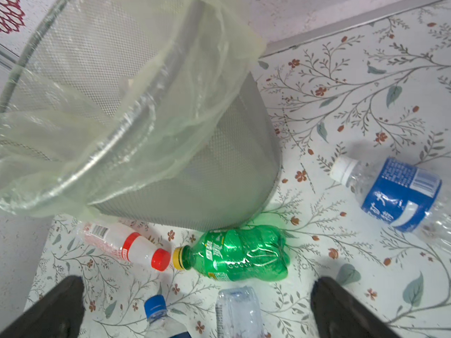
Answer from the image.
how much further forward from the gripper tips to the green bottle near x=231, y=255 15.6 cm.
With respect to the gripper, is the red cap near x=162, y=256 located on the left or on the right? Left.
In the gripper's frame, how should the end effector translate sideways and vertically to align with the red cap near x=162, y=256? 6.3 cm to the left; 22.9 cm down.
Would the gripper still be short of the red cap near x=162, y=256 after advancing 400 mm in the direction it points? No.
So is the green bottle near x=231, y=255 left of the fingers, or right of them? Right.
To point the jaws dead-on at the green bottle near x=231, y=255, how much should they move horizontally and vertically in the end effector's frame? 3.9 cm to the right; 15.2 cm down.
